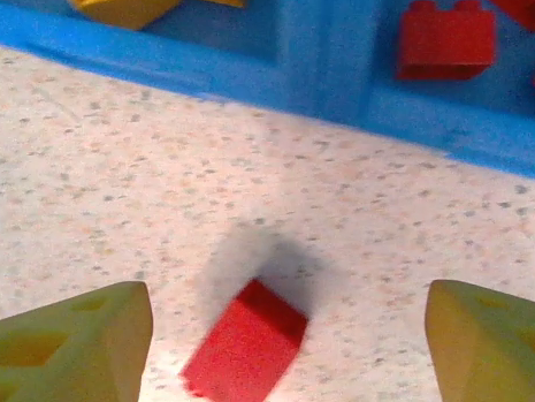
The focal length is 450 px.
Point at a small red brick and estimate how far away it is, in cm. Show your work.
Position in the image: (247, 353)
Edges: (212, 328), (282, 377)
Size in the image = sqrt((282 - 212)**2 + (377 - 328)**2) = 85 px
Physical size ~ 3.1 cm
Distance = focal length * physical size / size in the image = 450 * 3.1 / 85 = 16.4 cm
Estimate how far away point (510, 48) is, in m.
0.183
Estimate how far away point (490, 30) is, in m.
0.158
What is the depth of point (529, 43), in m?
0.182
